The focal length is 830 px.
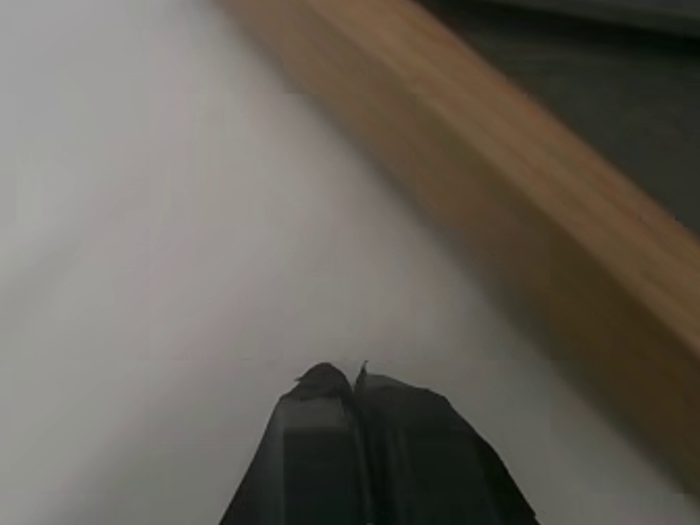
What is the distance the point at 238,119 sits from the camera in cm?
13.0

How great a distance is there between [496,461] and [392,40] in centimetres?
5.4

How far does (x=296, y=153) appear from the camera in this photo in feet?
0.416

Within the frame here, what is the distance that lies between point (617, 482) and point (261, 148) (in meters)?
0.069

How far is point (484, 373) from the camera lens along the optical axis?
107 millimetres

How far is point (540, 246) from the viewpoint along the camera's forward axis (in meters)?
0.093

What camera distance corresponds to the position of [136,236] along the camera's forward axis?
0.392 feet

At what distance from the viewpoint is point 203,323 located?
112 millimetres

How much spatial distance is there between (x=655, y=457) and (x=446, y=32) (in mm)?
57

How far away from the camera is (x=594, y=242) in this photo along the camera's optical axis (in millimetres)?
87

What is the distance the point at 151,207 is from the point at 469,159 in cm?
5.0

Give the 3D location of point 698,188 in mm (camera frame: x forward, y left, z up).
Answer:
(97, -39, 8)

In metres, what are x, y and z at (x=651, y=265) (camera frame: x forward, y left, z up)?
(0.085, -0.030, 0.000)

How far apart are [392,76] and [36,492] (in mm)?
68

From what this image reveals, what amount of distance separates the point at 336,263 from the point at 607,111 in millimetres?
40

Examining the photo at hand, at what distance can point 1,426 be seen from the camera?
0.104 m

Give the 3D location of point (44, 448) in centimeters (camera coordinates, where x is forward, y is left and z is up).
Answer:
(10.2, 4.0, -2.4)

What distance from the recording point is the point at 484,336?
110 millimetres
